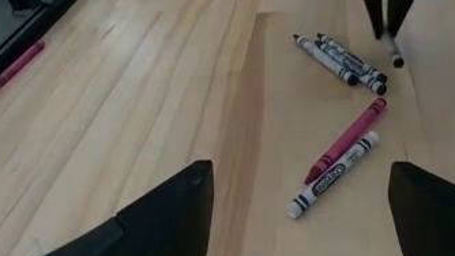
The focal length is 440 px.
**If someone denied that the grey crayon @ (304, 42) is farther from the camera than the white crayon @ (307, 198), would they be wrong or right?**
wrong

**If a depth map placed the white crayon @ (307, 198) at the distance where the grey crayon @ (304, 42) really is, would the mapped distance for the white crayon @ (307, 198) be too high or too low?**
too high

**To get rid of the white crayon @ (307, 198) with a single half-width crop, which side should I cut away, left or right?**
right

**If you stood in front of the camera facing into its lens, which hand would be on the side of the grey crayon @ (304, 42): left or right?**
left

